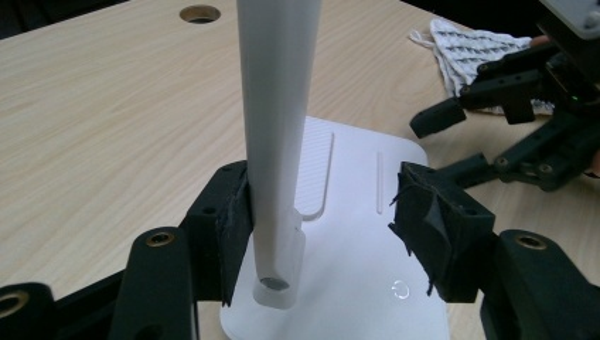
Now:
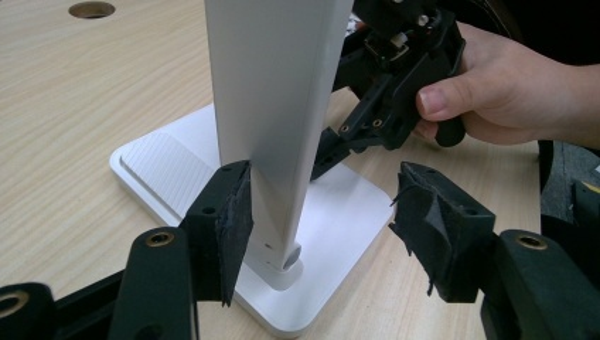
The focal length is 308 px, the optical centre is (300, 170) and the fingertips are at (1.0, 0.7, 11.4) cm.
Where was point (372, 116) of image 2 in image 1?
[537, 158]
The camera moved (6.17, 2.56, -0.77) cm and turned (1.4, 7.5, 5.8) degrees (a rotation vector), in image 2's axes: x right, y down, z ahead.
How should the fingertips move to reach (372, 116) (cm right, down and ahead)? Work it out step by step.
Match in image 1: (537, 158)
Lens distortion: small
With the camera's turn undone = (537, 158) rotated by (-1.4, -7.5, -5.8) degrees = (476, 146)
Shift in x = 476 - 372 = 104 px
Pixels from centre = 476 - 300 = 176 px
Depth = (focal length × move right - pixels from centre × move ahead) / shift = (308 × 6.17 - 176 × (-0.77)) / 104 = (1900.36 - (-135.52)) / 104 = 2035.88 / 104 = 19.6 cm
Right of the camera = (x - centre x) × depth / focal length = (372 - 300) × 19.6 / 308 = 4.6 cm
Down from the camera = (y - centre y) × depth / focal length = (116 - 170) × 19.6 / 308 = -3.4 cm
Offset = (right, down, depth) - fingertips = (4.6, -3.4, 19.6) - (1.0, 0.7, 11.4) = (3.6, -4.1, 8.2) cm
Would closing now pinch that exact spot? no
